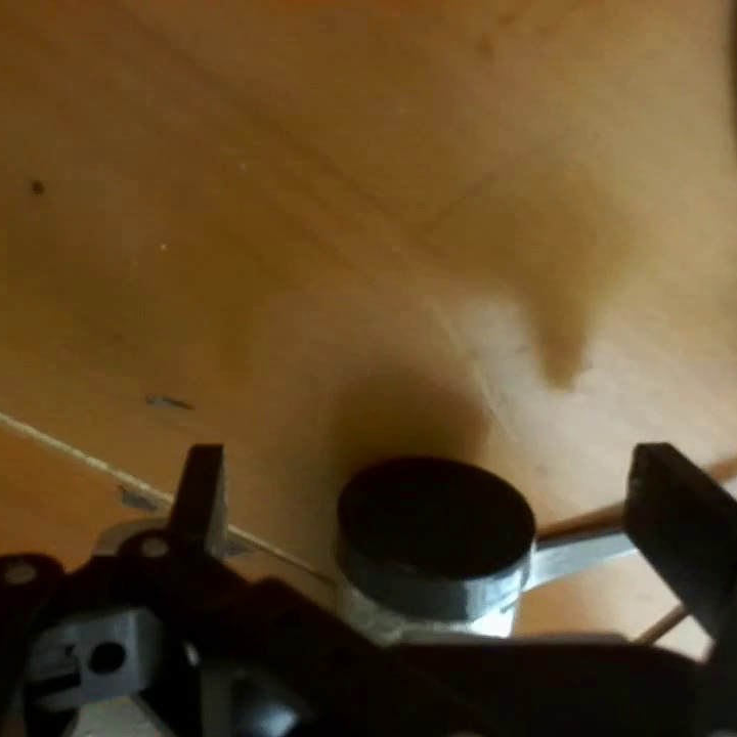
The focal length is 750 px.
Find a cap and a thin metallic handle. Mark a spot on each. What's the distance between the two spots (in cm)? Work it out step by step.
Cap: at (436, 537), depth ≈ 16.5 cm
Thin metallic handle: at (578, 558), depth ≈ 19.9 cm
Gap across the image ≈ 4.6 cm
Depth gap = 19.9 − 16.5 = 3.4 cm
Total distance = √(gap across the image² + depth gap²) = √(4.6² + 3.4²) = 5.7 cm
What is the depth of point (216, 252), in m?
0.161
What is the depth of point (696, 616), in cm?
13.4
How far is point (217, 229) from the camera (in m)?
0.159
